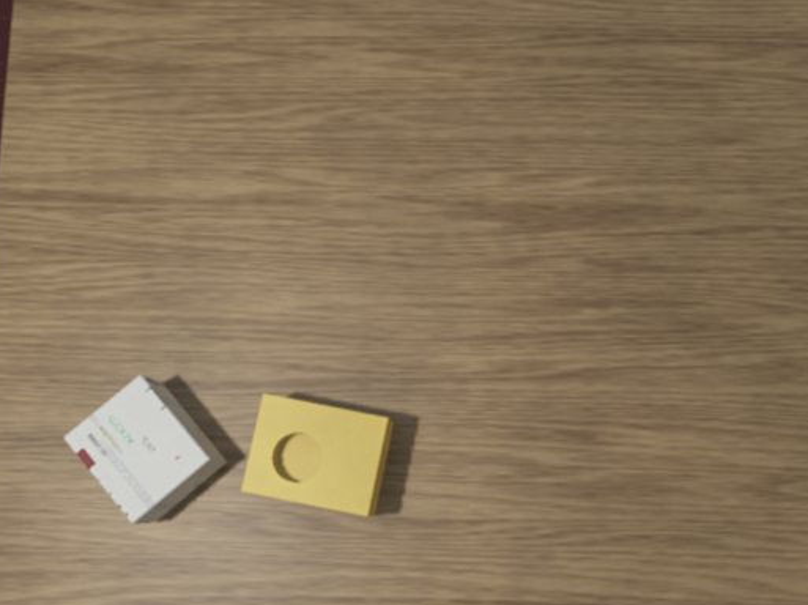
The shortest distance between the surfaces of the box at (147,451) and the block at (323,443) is 2.1 cm.
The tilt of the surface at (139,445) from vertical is 90 degrees.
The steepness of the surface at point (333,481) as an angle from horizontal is 0 degrees.
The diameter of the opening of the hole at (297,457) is 2.9 cm.
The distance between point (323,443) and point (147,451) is 10.1 cm.
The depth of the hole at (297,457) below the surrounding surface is 1.2 cm.
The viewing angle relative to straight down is 13 degrees.
